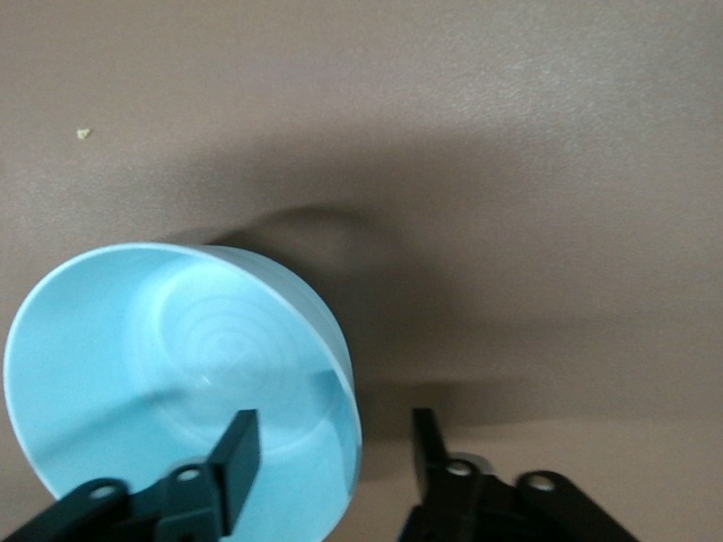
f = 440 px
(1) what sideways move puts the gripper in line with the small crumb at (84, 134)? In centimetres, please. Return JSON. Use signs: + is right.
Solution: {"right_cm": -9}
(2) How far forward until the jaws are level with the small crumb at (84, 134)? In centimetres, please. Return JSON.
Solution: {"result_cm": 1}
